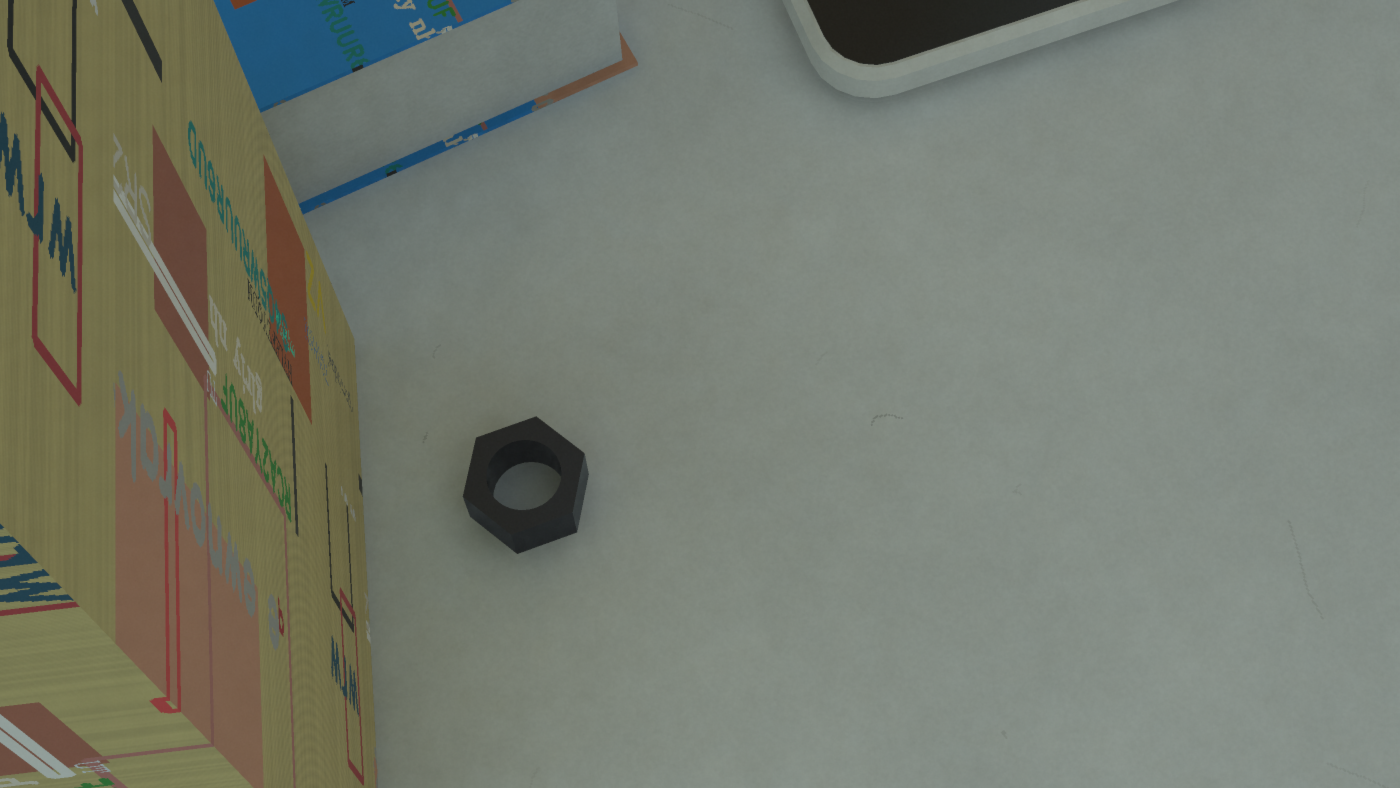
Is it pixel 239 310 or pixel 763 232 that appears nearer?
pixel 239 310

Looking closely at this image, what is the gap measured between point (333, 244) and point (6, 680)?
0.534ft

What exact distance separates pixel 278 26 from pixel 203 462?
119mm

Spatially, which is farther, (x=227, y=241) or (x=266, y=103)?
(x=266, y=103)

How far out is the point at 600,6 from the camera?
1.050 ft

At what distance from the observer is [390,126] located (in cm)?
32.1

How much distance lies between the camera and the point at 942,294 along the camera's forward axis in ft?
1.04

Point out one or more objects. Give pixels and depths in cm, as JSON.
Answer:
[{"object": "nut", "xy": [515, 452], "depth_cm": 30.5}]

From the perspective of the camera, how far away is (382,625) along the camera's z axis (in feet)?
0.98

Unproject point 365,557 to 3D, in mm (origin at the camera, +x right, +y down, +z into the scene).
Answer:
(-49, 24, 302)

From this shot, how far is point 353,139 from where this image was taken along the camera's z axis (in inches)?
12.55

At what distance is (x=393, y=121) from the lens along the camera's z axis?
32.0 cm

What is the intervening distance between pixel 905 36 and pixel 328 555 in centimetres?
12.5

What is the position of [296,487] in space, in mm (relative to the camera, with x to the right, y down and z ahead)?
(-49, 11, 252)

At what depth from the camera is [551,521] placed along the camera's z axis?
296 mm

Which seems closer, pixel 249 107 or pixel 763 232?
pixel 249 107

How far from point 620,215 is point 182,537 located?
145mm

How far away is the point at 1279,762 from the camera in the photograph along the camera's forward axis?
0.29 metres
